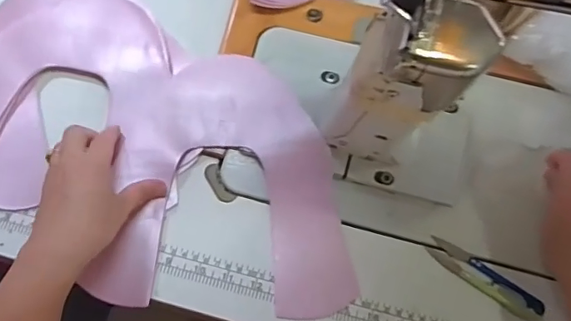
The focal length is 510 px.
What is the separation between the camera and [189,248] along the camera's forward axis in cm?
44.0

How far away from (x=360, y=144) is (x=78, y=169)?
24.5 cm

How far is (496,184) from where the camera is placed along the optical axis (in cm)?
48.8

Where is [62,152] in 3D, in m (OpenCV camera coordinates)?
(-0.190, -0.007, 0.409)

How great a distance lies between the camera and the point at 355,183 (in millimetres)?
477

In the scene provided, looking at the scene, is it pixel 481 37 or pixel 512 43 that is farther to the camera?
pixel 512 43

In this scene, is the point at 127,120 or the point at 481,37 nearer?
the point at 481,37

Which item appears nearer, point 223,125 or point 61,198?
point 61,198

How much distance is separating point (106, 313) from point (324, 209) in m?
0.32

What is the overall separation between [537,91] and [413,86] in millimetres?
228

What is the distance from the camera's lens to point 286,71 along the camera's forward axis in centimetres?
50.5

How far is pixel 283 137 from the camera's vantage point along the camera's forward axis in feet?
1.56

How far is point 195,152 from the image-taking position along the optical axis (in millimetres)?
472

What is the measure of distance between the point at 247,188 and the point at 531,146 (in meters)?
0.26

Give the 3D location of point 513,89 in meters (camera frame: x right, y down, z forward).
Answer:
(0.208, -0.064, 0.517)

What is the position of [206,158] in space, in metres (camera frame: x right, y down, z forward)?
(-0.077, -0.001, 0.477)

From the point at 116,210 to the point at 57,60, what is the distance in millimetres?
188

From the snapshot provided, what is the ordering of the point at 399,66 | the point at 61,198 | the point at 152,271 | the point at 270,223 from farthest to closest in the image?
the point at 270,223, the point at 152,271, the point at 61,198, the point at 399,66

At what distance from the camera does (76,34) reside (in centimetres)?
50.5

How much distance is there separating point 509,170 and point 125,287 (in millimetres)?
358

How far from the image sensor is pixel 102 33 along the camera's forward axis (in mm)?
510

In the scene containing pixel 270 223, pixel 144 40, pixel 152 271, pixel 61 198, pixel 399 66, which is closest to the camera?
pixel 399 66

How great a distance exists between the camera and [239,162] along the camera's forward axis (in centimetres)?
47.6
